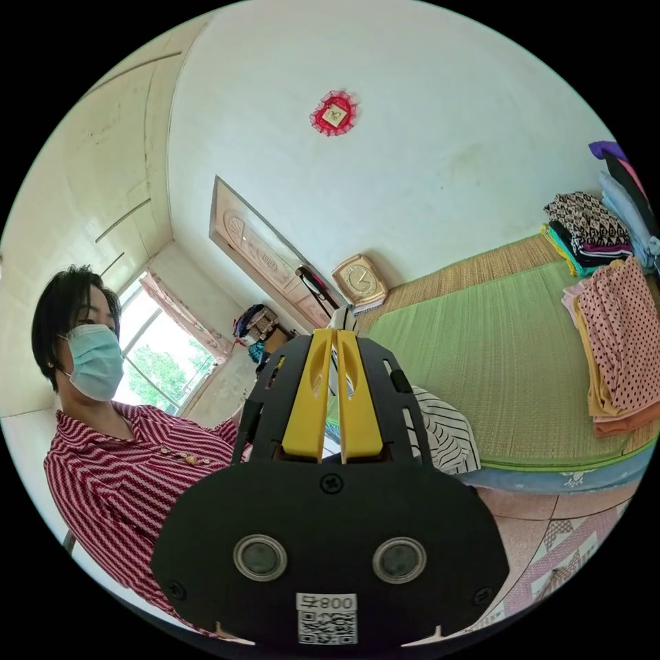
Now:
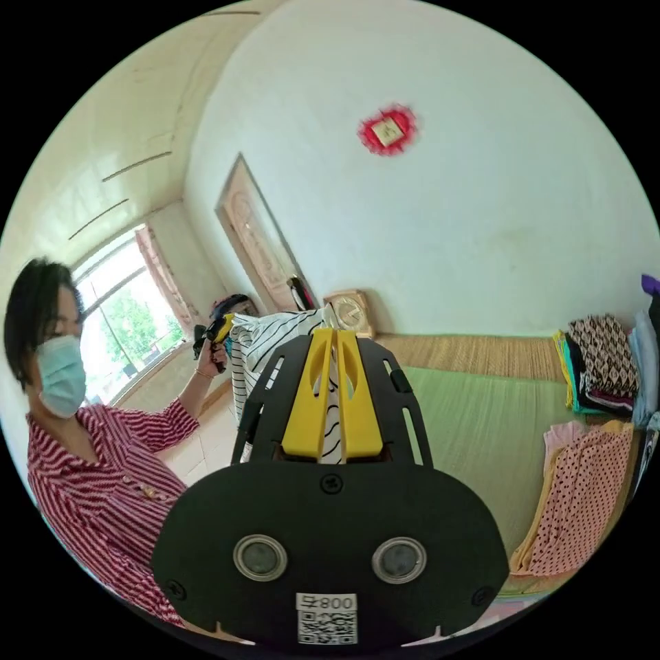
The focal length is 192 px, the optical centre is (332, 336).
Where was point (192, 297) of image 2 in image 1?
[211, 323]
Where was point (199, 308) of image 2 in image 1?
[220, 331]
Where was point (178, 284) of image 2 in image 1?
[195, 315]
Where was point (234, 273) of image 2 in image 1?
[244, 288]
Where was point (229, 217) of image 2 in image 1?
[225, 238]
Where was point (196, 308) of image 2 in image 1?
[218, 331]
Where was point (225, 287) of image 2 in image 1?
[239, 305]
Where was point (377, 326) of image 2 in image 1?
[387, 282]
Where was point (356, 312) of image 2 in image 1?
[365, 275]
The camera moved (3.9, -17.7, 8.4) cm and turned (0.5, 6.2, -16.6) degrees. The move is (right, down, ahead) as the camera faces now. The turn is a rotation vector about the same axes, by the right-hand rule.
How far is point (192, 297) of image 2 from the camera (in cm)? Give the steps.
Match in image 1: (211, 323)
Lens distortion: too large to triangulate
Estimated depth ≈ 227.7 cm
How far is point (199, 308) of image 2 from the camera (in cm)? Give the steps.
Match in image 1: (220, 331)
Lens distortion: too large to triangulate
Estimated depth ≈ 234.3 cm
